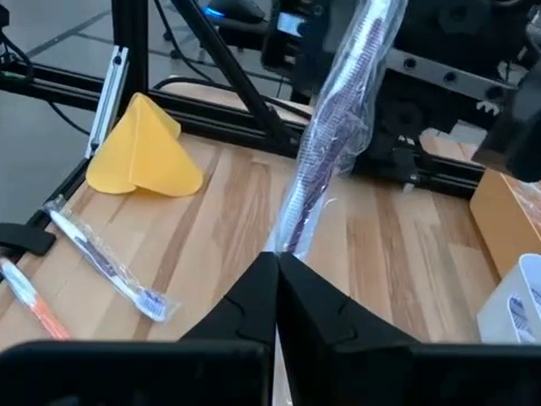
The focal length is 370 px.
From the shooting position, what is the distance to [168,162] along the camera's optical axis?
1.389 feet

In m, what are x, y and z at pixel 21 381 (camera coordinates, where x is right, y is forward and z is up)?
(-0.025, 0.034, -0.018)

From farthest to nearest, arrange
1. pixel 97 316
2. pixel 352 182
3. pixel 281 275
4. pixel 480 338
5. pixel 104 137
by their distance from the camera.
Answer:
pixel 352 182 → pixel 104 137 → pixel 480 338 → pixel 97 316 → pixel 281 275

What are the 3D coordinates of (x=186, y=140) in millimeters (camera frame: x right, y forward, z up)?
(-124, 529, 92)

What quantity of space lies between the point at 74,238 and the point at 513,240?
476 mm

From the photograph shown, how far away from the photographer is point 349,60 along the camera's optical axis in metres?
0.121

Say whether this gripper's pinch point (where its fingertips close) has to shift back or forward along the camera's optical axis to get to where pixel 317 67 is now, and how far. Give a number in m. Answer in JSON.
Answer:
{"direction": "forward", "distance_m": 0.077}

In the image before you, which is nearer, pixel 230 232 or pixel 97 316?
pixel 97 316

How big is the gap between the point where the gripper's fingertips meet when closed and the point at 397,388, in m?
0.071

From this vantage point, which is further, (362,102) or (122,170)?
(122,170)

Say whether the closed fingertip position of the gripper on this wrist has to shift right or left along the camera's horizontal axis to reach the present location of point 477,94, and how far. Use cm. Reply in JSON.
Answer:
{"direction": "right", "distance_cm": 9.9}

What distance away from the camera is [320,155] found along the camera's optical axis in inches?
4.74

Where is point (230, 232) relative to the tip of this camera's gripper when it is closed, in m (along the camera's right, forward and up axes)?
(-0.047, 0.302, -0.015)

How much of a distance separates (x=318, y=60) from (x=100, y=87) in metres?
0.470

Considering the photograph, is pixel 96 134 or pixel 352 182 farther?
pixel 352 182

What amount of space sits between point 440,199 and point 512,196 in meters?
0.108

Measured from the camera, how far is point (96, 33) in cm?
295.1

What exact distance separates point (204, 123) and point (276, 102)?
163mm

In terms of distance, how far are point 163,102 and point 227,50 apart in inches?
5.93

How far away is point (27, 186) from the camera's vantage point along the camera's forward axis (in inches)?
59.39

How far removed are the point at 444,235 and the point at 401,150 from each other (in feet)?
0.465

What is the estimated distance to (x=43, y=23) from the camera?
2.843 m

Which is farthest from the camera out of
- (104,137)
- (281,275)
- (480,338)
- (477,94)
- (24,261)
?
(104,137)

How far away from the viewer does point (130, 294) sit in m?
0.325

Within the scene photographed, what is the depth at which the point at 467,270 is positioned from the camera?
0.449 metres

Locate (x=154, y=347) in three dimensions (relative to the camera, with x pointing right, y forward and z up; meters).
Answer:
(-0.011, 0.034, -0.014)

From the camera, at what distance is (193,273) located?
36.0cm
